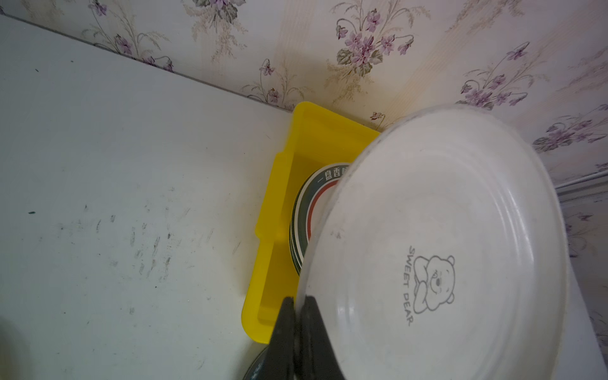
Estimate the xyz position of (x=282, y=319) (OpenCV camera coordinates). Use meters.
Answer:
(-0.006, 0.045, 0.077)

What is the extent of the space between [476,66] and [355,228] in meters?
0.37

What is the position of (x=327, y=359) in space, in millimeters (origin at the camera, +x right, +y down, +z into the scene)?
(8, 46, 61)

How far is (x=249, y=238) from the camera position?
289 mm

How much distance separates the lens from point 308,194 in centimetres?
27.6

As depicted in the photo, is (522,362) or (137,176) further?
(137,176)

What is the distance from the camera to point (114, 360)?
0.698 feet

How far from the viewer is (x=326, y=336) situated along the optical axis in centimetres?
7.0

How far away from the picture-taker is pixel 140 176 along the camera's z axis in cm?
27.5

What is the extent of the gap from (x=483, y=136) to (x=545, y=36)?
12.19 inches

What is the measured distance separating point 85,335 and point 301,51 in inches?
16.30

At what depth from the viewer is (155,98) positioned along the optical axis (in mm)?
314

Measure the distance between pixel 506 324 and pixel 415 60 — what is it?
0.33 m

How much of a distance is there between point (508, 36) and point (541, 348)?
353 millimetres

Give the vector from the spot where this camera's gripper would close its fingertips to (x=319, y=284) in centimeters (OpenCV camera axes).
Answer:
(1.1, -0.4, 1.6)

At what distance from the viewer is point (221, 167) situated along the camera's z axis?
12.23 inches

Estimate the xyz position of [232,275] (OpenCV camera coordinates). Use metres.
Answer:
(-0.086, 0.104, 0.269)

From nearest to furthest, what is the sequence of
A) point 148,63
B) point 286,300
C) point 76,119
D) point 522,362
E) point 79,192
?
point 286,300 < point 522,362 < point 79,192 < point 76,119 < point 148,63

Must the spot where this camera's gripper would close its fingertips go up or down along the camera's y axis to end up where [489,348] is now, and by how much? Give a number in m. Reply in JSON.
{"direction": "down", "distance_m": 0.050}

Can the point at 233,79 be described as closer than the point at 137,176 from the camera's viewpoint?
No

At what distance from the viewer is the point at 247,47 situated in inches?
12.77

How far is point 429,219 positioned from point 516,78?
0.37 meters

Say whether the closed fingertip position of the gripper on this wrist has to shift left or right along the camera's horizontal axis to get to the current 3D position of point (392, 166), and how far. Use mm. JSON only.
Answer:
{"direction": "right", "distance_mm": 54}

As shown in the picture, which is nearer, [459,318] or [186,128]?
[459,318]

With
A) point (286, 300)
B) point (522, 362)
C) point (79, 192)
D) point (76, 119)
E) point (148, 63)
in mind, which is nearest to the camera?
point (286, 300)

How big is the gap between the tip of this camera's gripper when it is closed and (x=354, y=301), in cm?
4.1

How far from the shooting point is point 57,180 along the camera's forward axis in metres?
0.25
